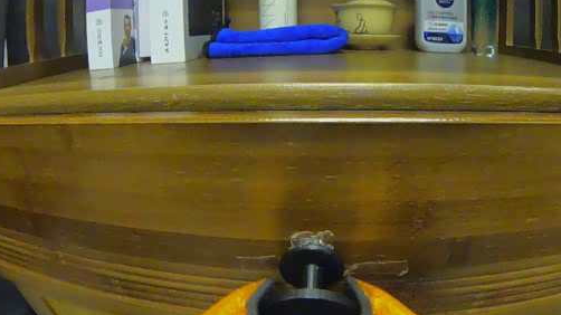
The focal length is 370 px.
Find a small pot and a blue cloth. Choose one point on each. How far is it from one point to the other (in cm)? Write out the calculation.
Small pot: at (368, 13), depth ≈ 39.1 cm
Blue cloth: at (313, 38), depth ≈ 34.8 cm
Difference in the image plane ≈ 7.9 cm
Depth difference = 39.1 − 34.8 = 4.3 cm
Distance = √(difference in the image plane² + depth difference²) = √(7.9² + 4.3²) = 9.0 cm
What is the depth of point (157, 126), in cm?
13.9
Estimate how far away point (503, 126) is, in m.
0.136
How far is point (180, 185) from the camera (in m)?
0.147
